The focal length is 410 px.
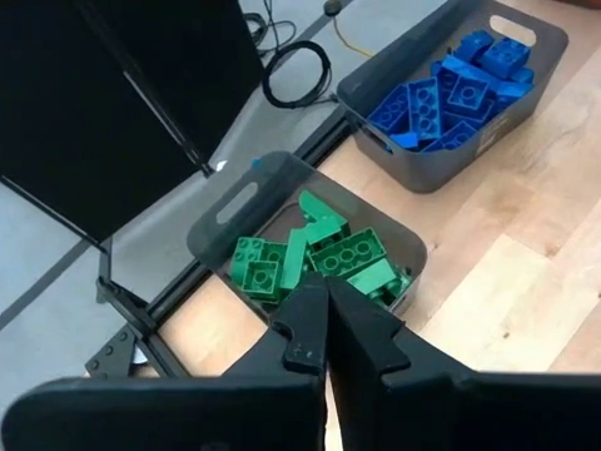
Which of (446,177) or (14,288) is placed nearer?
(446,177)

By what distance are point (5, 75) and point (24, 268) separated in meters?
0.981

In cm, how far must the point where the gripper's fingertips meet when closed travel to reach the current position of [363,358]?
4.2

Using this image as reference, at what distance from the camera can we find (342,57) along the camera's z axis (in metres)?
1.792

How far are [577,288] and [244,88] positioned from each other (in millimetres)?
1603

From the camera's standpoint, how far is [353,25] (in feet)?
6.165

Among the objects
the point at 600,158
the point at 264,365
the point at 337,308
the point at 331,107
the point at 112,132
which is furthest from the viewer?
the point at 331,107

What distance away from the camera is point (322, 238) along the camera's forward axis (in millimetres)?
367

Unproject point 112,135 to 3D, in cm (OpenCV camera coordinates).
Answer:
(-64.0, -30.3, 135.1)

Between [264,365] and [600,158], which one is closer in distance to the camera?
[264,365]

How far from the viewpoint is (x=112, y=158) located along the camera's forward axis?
141.1cm

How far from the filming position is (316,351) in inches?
2.60

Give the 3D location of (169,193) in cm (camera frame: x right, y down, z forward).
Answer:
(-54.7, -13.3, 167.6)

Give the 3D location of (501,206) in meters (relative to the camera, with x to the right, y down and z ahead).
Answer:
(0.201, -0.019, 0.413)

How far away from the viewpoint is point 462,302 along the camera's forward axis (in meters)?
0.377

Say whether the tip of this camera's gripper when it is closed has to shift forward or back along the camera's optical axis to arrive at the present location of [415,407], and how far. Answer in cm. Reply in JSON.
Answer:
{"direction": "back", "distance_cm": 6.0}

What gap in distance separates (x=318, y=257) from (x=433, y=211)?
0.139m

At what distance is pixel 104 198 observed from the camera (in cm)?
150.4

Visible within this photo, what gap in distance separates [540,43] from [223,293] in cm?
41.6

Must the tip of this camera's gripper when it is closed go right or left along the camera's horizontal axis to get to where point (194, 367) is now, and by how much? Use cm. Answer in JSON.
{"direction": "left", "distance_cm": 11.5}

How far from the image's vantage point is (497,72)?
440 millimetres

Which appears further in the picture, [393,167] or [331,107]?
[331,107]

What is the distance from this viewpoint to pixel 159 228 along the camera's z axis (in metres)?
1.604

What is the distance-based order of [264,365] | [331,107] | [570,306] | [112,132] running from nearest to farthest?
1. [264,365]
2. [570,306]
3. [112,132]
4. [331,107]

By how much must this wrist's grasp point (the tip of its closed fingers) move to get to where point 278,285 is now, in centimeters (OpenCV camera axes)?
(-2.7, 3.6, 27.5)

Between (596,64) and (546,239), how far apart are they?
233 mm

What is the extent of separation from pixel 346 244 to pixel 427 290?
92mm
